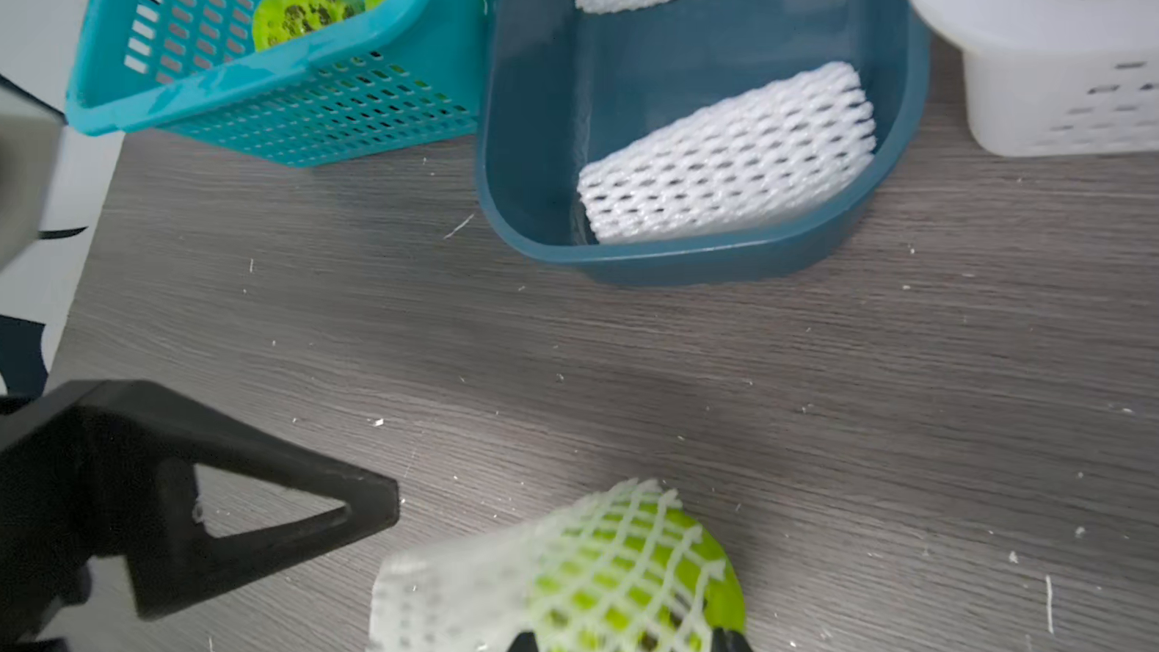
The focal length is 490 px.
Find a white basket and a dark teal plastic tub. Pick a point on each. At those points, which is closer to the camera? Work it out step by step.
White basket: pixel (1138, 39), depth ≈ 9.2 cm
Dark teal plastic tub: pixel (595, 81), depth ≈ 25.7 cm
Depths: 9.2 < 25.7
Closer to the camera: white basket
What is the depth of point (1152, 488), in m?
0.157
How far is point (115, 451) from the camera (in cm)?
12.8
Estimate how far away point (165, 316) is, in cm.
40.7
